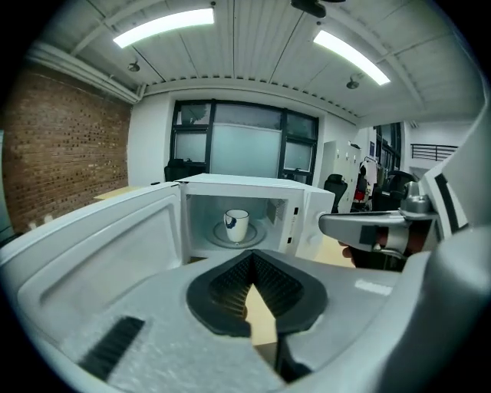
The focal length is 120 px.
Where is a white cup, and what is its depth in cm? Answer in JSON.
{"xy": [235, 226], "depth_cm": 35.1}
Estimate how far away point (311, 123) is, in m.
2.379
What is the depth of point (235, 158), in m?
2.493
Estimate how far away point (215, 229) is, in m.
0.445
